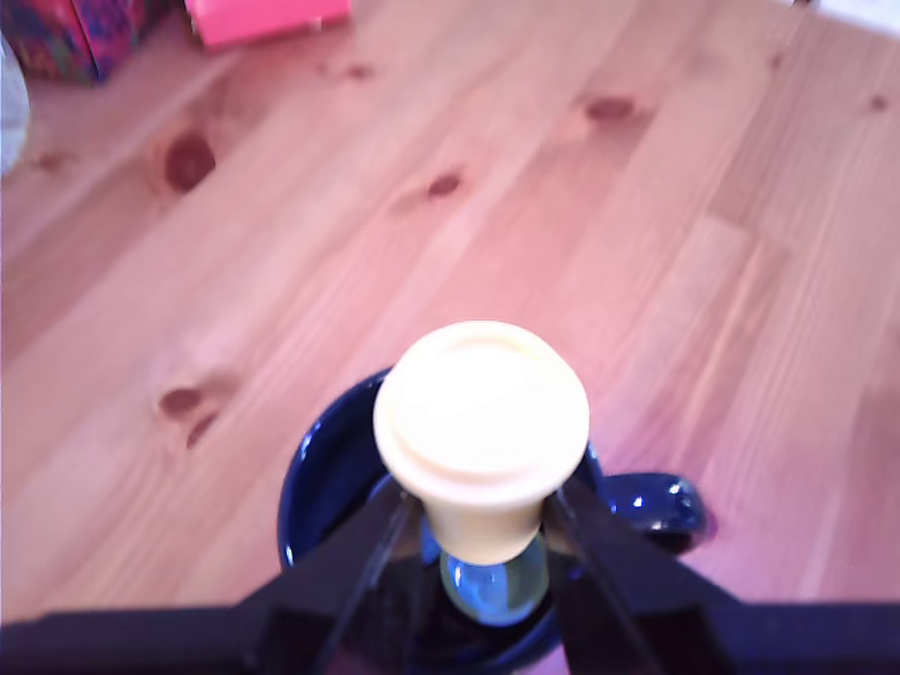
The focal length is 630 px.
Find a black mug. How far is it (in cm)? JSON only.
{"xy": [317, 487], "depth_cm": 17.1}
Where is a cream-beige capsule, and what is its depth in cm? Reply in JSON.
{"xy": [481, 422], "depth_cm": 10.3}
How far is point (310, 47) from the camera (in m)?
0.385
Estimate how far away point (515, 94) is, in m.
0.366
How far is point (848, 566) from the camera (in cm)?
24.2
